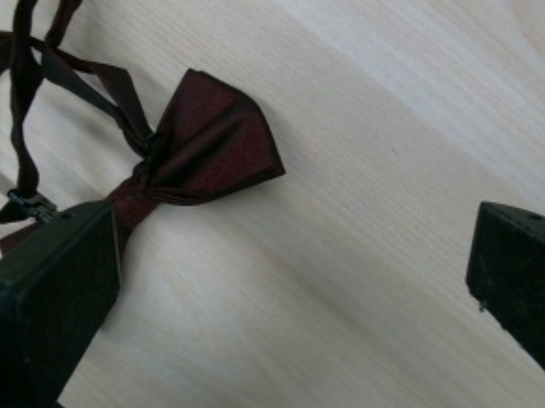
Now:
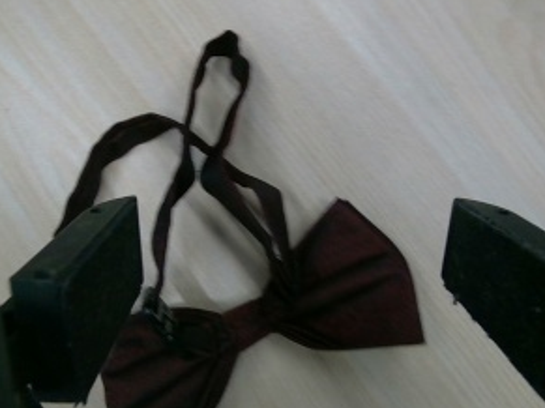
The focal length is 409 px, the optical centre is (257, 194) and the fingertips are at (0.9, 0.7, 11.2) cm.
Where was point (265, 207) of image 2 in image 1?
[110, 84]
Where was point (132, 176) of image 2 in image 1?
[3, 101]
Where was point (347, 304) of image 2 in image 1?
[211, 158]
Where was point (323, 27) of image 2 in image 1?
out of view
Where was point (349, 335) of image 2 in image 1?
[216, 183]
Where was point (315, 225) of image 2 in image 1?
[172, 97]
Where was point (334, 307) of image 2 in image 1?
[200, 165]
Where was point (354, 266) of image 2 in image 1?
[210, 121]
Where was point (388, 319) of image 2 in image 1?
[244, 157]
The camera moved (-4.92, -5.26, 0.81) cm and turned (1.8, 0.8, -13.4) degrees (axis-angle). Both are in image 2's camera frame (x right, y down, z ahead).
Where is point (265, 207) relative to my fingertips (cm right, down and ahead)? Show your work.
Same point in image 1: (110, 84)
Lens distortion: small
With the camera's turn undone = (110, 84) rotated by (-1.8, -0.8, 13.4) degrees = (133, 66)
Shift in y = 66 - 207 = -141 px
Pixels from centre = 66 - 194 = -128 px
Depth = (focal length × move down - pixels from centre × move ahead) / shift = (409 × (-5.26) - (-128) × 0.81) / (-141) = (-2151.34 - (-103.68)) / (-141) = -2047.66 / (-141) = 14.5 cm
Right of the camera = (x - centre x) × depth / focal length = (265 - 257) × 14.5 / 409 = 0.3 cm
Down from the camera = (y - centre y) × depth / focal length = (207 - 194) × 14.5 / 409 = 0.5 cm
From the fingertips = (right, down, depth) - fingertips = (0.3, 0.5, 14.5) - (0.9, 0.7, 11.2) = (-0.6, -0.2, 3.3) cm
Between the fingers? no
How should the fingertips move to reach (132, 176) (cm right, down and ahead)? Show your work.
Same point in image 1: (3, 101)
Lens distortion: small
With the camera's turn undone = (3, 101) rotated by (-1.8, -0.8, 13.4) degrees = (24, 57)
Shift in y = 57 - 176 = -119 px
Pixels from centre = 57 - 194 = -137 px
Depth = (focal length × move down - pixels from centre × move ahead) / shift = (409 × (-5.26) - (-137) × 0.81) / (-119) = (-2151.34 - (-110.97)) / (-119) = -2040.37 / (-119) = 17.1 cm
Right of the camera = (x - centre x) × depth / focal length = (132 - 257) × 17.1 / 409 = -5.2 cm
Down from the camera = (y - centre y) × depth / focal length = (176 - 194) × 17.1 / 409 = -0.8 cm
From the fingertips = (right, down, depth) - fingertips = (-5.2, -0.8, 17.1) - (0.9, 0.7, 11.2) = (-6.1, -1.5, 5.9) cm
Between the fingers? no
